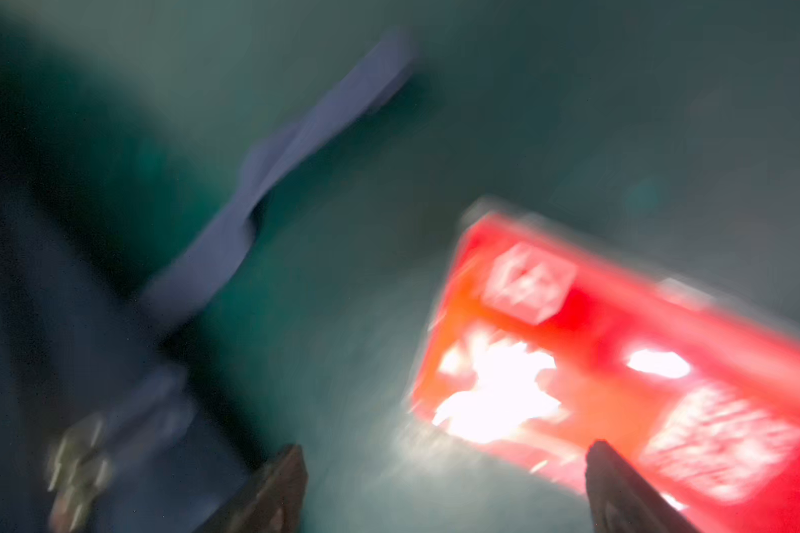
The loose bag strap near (285, 154) is the destination. Which way should the red package near (625, 368) be pushed: left or right?
Options: right | left
left
Compared with the red package near (625, 368), is the loose bag strap near (285, 154) down or up in the picture?
Options: up | down
up
Can you tell me whether moving the gripper 7 cm forward would leave its fingertips short of the red package near (625, 368)?
Options: Yes | No
No
